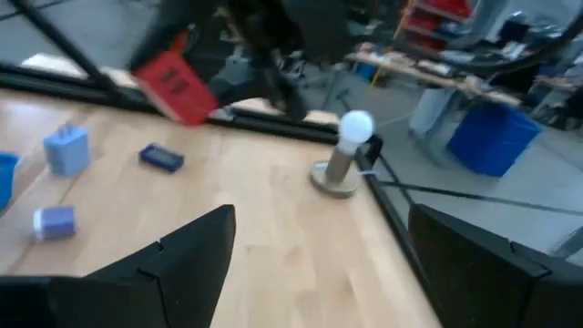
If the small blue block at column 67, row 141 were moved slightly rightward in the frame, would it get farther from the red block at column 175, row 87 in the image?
no
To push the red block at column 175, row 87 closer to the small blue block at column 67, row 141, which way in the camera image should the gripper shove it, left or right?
left
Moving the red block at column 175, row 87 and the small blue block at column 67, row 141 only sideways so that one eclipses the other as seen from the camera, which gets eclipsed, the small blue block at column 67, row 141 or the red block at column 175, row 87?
the small blue block
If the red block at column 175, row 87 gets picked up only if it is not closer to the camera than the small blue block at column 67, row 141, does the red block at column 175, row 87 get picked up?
no
